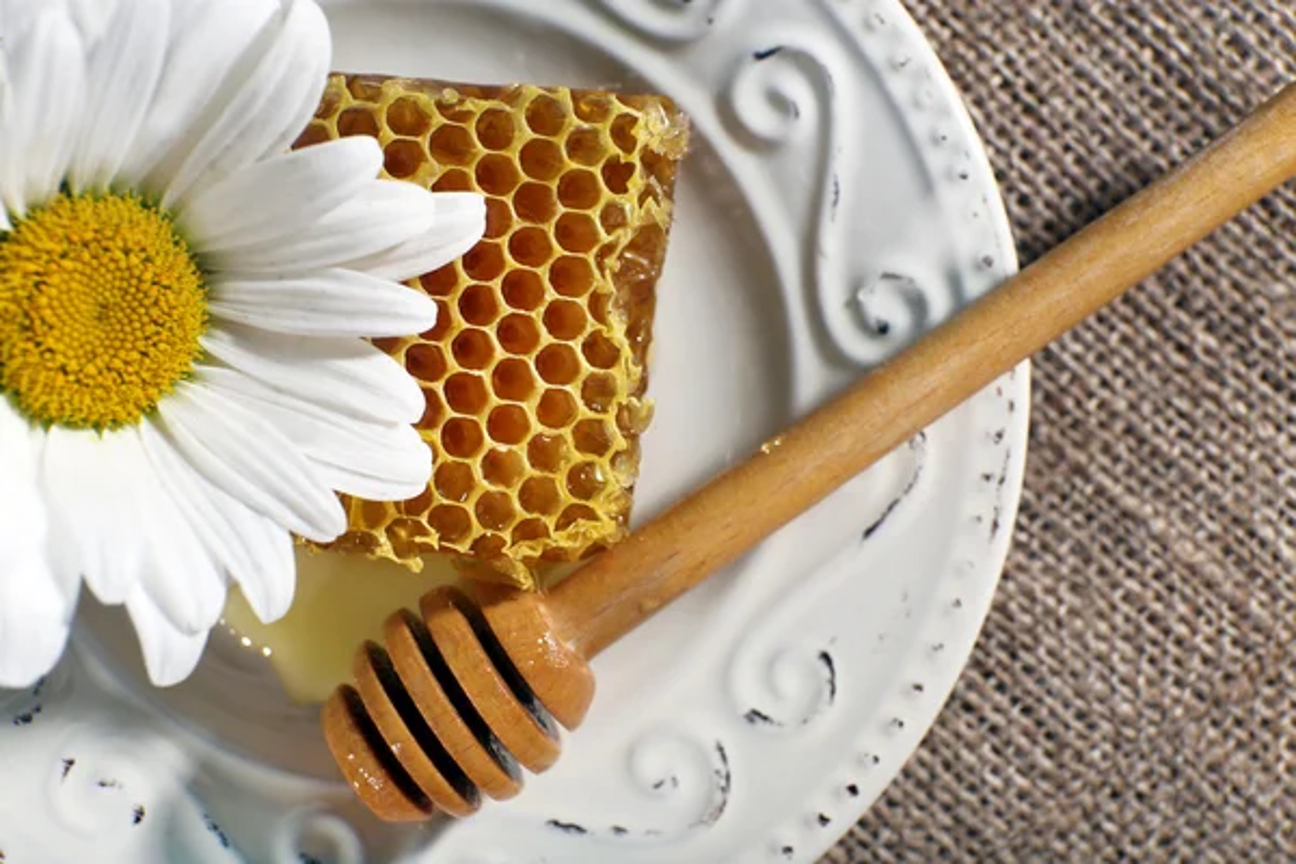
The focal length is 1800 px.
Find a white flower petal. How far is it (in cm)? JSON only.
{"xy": [340, 232], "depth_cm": 21.4}
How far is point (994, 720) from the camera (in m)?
0.296
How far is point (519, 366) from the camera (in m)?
0.249
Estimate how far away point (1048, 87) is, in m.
0.286
